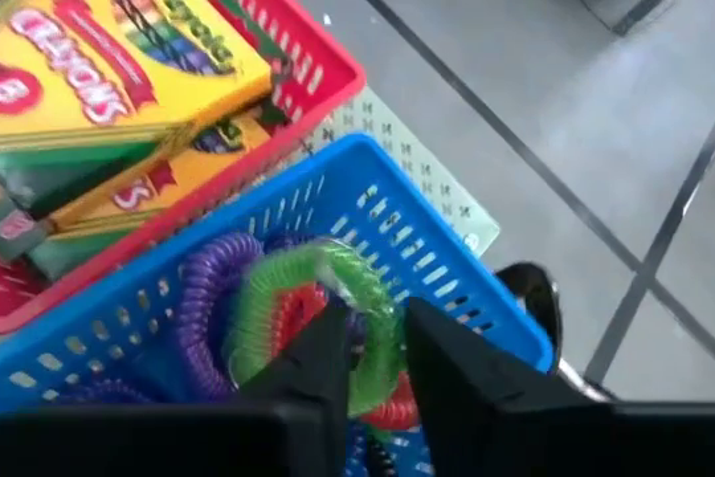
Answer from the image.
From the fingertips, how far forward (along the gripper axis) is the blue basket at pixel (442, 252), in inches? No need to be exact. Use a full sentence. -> For the fingertips to be even with the blue basket at pixel (442, 252), the arm must advance 2 in.
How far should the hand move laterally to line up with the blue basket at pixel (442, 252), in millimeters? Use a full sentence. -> To be in line with the blue basket at pixel (442, 252), the fingertips should slide 26 mm to the right.
